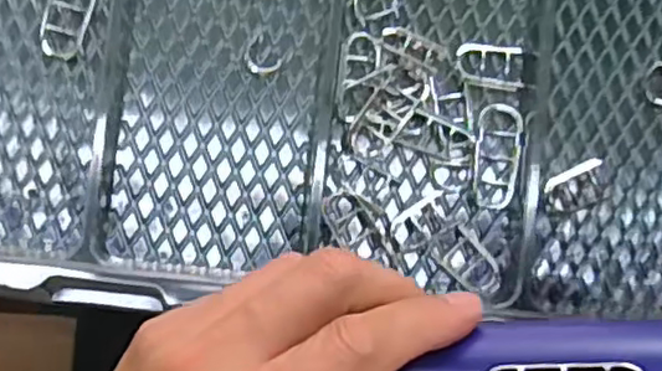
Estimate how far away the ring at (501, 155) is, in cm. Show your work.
Edge pixels: (501, 101), (495, 210)
Real size ≈ 5.5 cm
Size in pixels = sqrt((501 - 495)^2 + (210 - 101)^2) = 109 px
Focal length ≈ 770 px
Depth = focal length * real size / size in pixels = 770 * 5.5 / 109 = 38.9 cm
